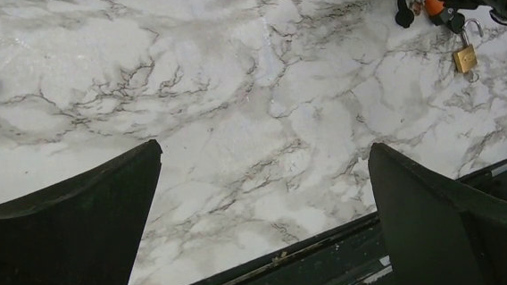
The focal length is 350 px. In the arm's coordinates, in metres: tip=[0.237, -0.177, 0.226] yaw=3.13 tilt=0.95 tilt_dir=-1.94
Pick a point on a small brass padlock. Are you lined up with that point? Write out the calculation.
Small brass padlock: at (466, 58)
Where the gripper would land if lowered vertically: (177, 125)
Gap right in the image ≈ 0.395 m
Gap up in the image ≈ 0.085 m
Image right, in the arm's axes = (cos(yaw), sin(yaw)) = (cos(3.13), sin(3.13)) = (-1.000, 0.012)
Image up, in the arm's axes = (-sin(yaw), cos(yaw)) = (-0.012, -1.000)
Move = gap right × image right + gap up × image up = 0.395 × (-1.000, 0.012) + 0.085 × (-0.012, -1.000) = (-0.396, -0.080) m
New position = tip + move = (0.237, -0.177) + (-0.396, -0.080) = (-0.159, -0.257) m
Distance to move = √((-0.396)² + (-0.080)²) = 0.404 m
Lined up (within 0.02 m)? 0.404 ≥ 0.02, so no
